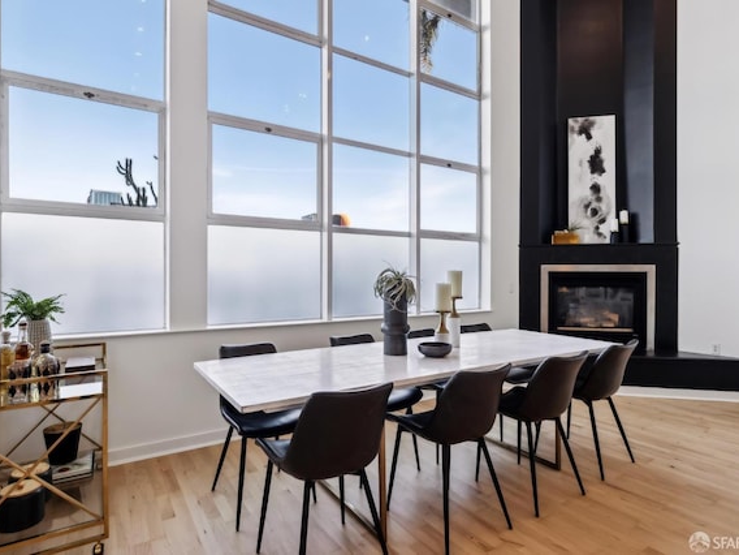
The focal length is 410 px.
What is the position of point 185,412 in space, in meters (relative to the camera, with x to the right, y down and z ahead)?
(-1.36, 0.99, 3.02)

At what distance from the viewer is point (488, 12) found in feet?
16.6

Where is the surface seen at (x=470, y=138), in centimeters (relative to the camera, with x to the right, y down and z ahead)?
(123, -170, 510)

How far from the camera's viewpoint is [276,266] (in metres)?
3.67

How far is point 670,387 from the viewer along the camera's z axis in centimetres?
438

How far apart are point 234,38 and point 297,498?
11.6 ft

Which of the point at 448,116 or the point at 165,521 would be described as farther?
the point at 448,116

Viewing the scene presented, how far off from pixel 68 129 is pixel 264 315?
6.38ft

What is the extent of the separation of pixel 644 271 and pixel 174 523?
5125 mm

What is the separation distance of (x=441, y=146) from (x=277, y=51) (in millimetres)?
2074

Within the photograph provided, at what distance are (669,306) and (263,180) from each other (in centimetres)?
461

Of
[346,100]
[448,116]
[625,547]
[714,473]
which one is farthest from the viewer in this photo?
[448,116]

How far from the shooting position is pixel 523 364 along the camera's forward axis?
249 cm

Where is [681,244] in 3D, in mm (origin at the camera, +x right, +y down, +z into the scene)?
(3479, -372, 4702)

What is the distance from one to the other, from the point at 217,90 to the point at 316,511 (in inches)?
125

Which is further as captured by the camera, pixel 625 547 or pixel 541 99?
pixel 541 99

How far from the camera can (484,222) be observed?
16.9ft

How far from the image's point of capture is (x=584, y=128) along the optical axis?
5.21 metres

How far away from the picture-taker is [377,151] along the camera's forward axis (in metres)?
4.32

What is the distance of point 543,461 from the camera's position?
2860mm

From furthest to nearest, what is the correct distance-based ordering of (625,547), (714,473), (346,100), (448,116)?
(448,116) > (346,100) > (714,473) > (625,547)

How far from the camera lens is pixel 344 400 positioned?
1597 mm

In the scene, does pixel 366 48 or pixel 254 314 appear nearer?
pixel 254 314
